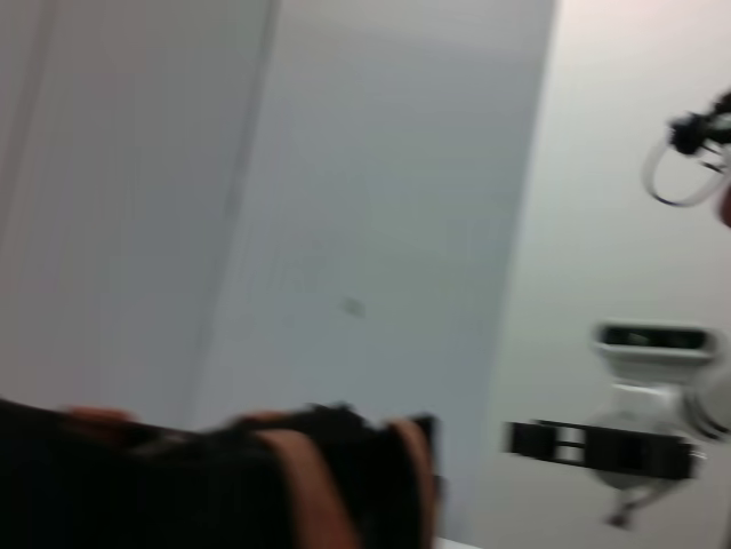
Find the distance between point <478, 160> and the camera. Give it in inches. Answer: 34.4 inches from the camera.
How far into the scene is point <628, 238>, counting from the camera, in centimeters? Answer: The depth is 82.4 centimeters.
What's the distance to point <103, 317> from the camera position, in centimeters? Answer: About 72.2 centimeters from the camera.
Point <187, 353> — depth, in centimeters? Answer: 88.9 centimeters.
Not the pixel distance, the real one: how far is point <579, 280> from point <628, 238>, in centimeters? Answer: Roughly 7.4 centimeters in a straight line.
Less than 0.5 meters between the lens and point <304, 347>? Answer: no
